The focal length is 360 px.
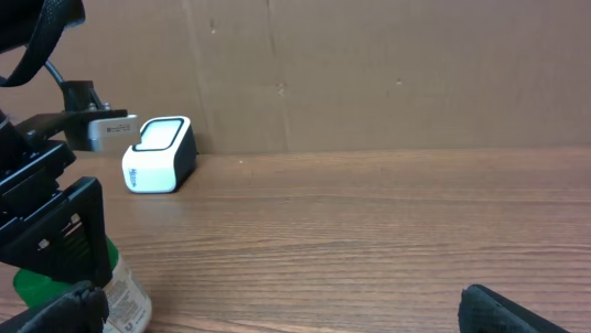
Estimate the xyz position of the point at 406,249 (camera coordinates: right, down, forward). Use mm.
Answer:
(118, 89, 381)

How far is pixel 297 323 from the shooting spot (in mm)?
310

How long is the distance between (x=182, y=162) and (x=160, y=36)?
0.226m

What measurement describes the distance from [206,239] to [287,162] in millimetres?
228

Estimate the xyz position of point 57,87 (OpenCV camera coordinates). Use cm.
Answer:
(-48.3, -16.0, 71.4)

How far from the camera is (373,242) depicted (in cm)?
40.0

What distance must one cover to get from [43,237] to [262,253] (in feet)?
0.776

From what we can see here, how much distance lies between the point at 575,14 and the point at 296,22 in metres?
0.383

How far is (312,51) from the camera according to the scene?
573mm

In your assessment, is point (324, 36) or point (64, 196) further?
point (324, 36)

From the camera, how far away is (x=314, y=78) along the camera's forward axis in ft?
1.943

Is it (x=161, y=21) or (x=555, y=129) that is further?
(x=161, y=21)

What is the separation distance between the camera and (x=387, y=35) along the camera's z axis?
54.2 centimetres

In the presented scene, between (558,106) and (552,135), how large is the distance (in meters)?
0.046

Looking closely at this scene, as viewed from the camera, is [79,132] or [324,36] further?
[324,36]

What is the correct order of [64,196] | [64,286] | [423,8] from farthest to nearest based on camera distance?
[423,8], [64,286], [64,196]

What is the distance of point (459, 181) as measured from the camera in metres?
0.498

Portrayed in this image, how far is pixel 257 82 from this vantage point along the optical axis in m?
0.613

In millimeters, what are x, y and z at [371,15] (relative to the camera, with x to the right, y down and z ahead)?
(112, -224, 534)

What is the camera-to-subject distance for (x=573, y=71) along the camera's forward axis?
0.514 metres

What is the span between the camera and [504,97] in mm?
548

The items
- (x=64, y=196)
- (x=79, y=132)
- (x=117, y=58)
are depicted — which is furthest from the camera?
(x=117, y=58)

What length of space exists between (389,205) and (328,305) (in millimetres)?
183
